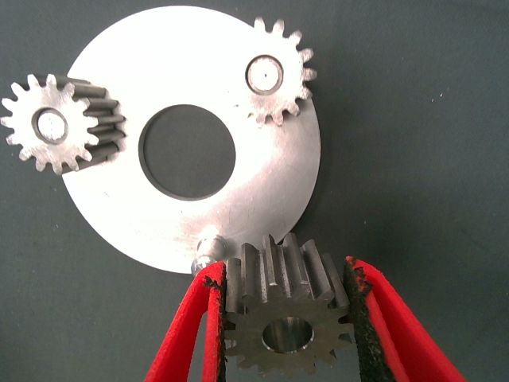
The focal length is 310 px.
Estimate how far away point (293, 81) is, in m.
0.123
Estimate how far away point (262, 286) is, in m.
0.085
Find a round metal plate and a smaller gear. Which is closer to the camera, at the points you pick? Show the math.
Round metal plate: at (169, 56), depth ≈ 14.5 cm
Smaller gear: at (276, 73), depth ≈ 12.4 cm
Depths: 12.4 < 14.5
Answer: smaller gear
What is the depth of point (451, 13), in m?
0.145
